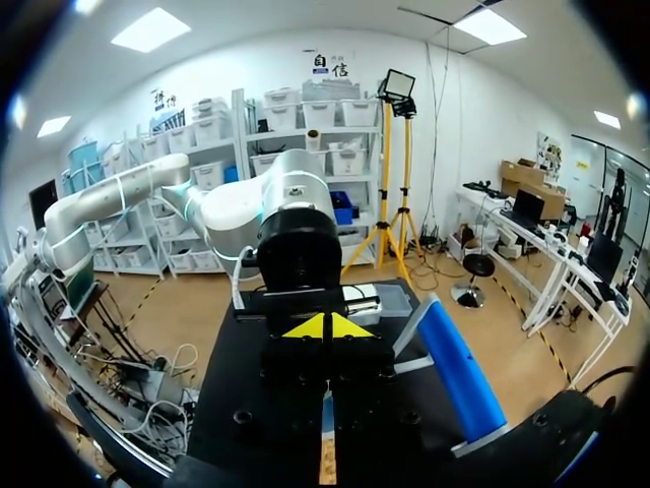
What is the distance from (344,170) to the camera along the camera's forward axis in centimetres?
173.1

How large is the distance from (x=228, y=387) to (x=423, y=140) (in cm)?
265.7

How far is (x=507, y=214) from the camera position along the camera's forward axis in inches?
57.79

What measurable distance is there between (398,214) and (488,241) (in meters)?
1.326

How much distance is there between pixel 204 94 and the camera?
1.683 m

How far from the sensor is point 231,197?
0.985 feet

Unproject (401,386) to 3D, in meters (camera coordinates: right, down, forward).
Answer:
(0.181, 0.373, 0.421)

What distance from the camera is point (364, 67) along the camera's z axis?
1730 millimetres

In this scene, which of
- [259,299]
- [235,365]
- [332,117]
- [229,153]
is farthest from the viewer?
[229,153]

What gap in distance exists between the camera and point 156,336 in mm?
1293

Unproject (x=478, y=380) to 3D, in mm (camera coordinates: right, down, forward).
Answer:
(202, 193, 187)

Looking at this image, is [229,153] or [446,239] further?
[446,239]

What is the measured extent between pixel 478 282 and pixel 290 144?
240.9cm

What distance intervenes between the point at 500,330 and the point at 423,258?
1259 millimetres

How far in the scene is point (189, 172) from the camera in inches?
19.85

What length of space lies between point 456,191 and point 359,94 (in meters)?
1.510

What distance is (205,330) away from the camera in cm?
144.1

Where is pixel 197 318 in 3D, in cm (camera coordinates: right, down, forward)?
(-117.7, 72.0, 155.4)

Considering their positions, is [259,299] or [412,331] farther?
[412,331]

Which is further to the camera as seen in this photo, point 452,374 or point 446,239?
point 446,239

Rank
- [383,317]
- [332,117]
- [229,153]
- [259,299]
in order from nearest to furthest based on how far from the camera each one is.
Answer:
[259,299] < [383,317] < [332,117] < [229,153]

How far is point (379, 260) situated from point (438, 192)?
122.2 cm

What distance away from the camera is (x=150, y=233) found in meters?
1.965
